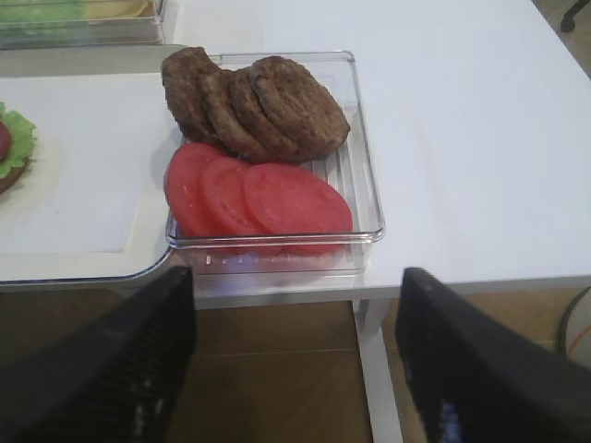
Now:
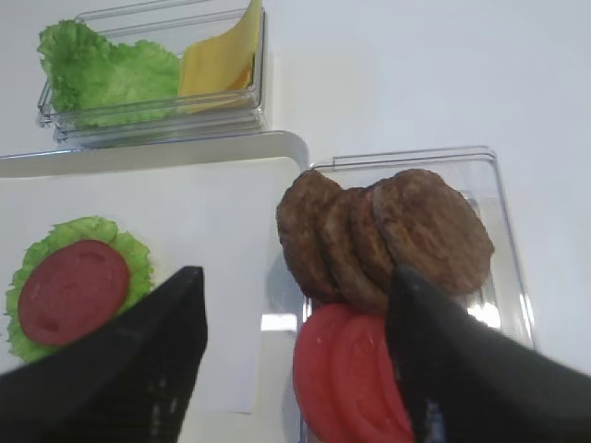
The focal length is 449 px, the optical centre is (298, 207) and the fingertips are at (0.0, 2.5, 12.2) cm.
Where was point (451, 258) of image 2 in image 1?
[311, 118]
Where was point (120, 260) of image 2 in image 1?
[4, 130]
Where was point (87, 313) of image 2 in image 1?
out of view
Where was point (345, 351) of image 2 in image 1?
[215, 172]
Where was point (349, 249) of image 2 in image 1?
[226, 102]
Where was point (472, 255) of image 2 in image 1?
[331, 125]
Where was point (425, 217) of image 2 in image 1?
[293, 90]
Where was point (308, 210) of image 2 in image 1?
[191, 70]
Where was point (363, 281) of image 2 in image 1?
[236, 123]
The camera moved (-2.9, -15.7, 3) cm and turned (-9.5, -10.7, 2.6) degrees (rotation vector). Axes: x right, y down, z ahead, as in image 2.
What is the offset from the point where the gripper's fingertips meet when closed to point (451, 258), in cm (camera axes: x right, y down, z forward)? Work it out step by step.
Match in image 1: (311, 118)
Lens distortion: small
Corrected for the turn = (311, 118) rotated by (9.5, 10.7, -2.6) degrees = (393, 31)
Disparity in y = 31 − 258 = -227 px
Pixels from centre = 31 − 207 = -176 px
Depth = (focal length × move down − pixels from centre × move ahead) ÷ disparity = (449 × (-15.7) − (-176) × 3) ÷ (-227) = (-7049.3 − (-528)) ÷ (-227) = -6521.3 ÷ (-227) = 28.7 cm
Right of the camera = (x − centre x) × depth ÷ focal length = (451 − 298) × 28.7 ÷ 449 = 9.8 cm
Down from the camera = (y − centre y) × depth ÷ focal length = (258 − 207) × 28.7 ÷ 449 = 3.3 cm
Offset = (right, down, depth) − fingertips = (9.8, 3.3, 28.7) − (0.0, 2.5, 12.2) = (9.8, 0.8, 16.5) cm
Between the fingers? no
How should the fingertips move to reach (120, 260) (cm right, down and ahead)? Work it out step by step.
Match in image 1: (4, 130)
Lens distortion: small
Corrected for the turn = (4, 130) rotated by (9.5, 10.7, -2.6) degrees = (99, 73)
Disparity in y = 73 − 260 = -187 px
Pixels from centre = 73 − 207 = -134 px
Depth = (focal length × move down − pixels from centre × move ahead) ÷ disparity = (449 × (-15.7) − (-134) × 3) ÷ (-187) = (-7049.3 − (-402)) ÷ (-187) = -6647.3 ÷ (-187) = 35.5 cm
Right of the camera = (x − centre x) × depth ÷ focal length = (120 − 298) × 35.5 ÷ 449 = -14.1 cm
Down from the camera = (y − centre y) × depth ÷ focal length = (260 − 207) × 35.5 ÷ 449 = 4.2 cm
Offset = (right, down, depth) − fingertips = (-14.1, 4.2, 35.5) − (0.0, 2.5, 12.2) = (-14.1, 1.7, 23.3) cm
Between the fingers? no
